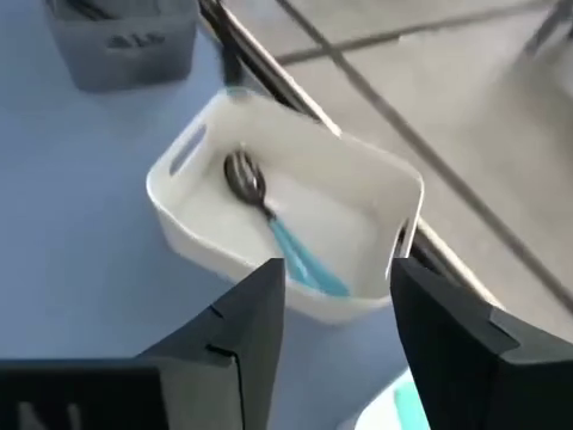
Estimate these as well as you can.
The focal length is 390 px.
Operator: in the picture how much farther away the spot at pixel (516,220) is than the spot at pixel (14,258)
Use a full sentence.
Robot: Along the optical axis, the spot at pixel (516,220) is offset behind the spot at pixel (14,258) by 129.3 centimetres.
Operator: Let me know the depth of the spot at pixel (320,327). Use a full sentence.
Robot: The spot at pixel (320,327) has a depth from the camera of 32.4 centimetres.
Operator: How far away from the viewer does the spot at pixel (131,387) sit? Use a full sentence.
Robot: In camera coordinates, the spot at pixel (131,387) has a depth of 3.5 centimetres.
Operator: Estimate how far the spot at pixel (14,258) lies from the spot at pixel (425,48) in the physical scene. Use a full sentence.
Robot: distance from the spot at pixel (425,48) to the spot at pixel (14,258) is roughly 235.5 centimetres
